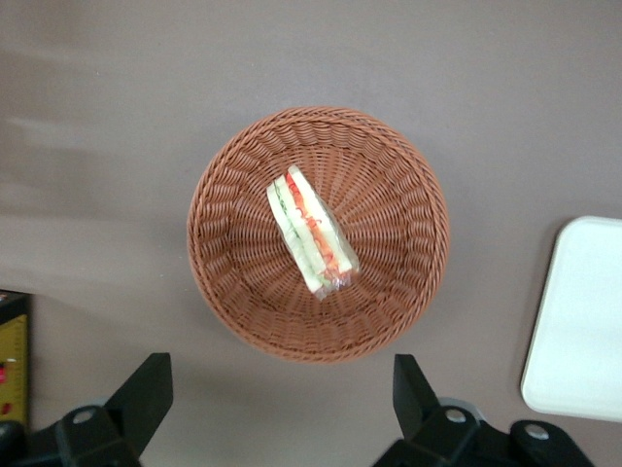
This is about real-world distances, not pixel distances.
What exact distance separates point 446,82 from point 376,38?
0.10 m

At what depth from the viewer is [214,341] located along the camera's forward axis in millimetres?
504

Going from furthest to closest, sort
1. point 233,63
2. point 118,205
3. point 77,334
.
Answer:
point 77,334 > point 118,205 > point 233,63

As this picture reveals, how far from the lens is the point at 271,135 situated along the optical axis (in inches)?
16.14

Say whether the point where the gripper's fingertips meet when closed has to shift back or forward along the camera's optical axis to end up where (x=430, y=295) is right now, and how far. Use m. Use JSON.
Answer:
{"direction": "forward", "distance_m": 0.262}

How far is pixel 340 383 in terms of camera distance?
0.51m

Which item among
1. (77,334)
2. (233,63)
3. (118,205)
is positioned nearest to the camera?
(233,63)

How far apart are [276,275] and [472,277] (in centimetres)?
25.0

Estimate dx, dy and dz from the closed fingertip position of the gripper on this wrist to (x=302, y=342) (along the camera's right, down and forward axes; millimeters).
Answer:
(-1, 74, 294)

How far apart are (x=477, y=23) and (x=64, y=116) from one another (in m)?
0.50

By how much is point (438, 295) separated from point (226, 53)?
0.39 meters

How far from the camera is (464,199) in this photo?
462mm

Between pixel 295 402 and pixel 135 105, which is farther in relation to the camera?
pixel 295 402

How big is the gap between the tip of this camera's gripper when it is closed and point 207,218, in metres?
0.30

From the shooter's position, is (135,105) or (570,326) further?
(570,326)

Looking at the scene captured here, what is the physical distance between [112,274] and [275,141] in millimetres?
278

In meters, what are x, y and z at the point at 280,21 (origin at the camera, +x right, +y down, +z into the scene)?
(-0.038, -0.248, 0.429)

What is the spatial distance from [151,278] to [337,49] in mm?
366

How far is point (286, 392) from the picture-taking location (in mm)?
515

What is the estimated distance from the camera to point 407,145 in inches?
15.55

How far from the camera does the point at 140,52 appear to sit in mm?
438

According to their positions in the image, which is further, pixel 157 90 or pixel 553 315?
pixel 553 315

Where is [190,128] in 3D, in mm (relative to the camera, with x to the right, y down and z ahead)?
(-149, -132, 453)

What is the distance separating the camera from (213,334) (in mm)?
502

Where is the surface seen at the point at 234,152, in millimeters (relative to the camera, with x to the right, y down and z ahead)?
(-84, -92, 402)

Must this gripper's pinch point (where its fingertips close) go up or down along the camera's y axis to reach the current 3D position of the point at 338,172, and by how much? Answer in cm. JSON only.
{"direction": "up", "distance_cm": 13.0}

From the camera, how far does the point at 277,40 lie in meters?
0.43
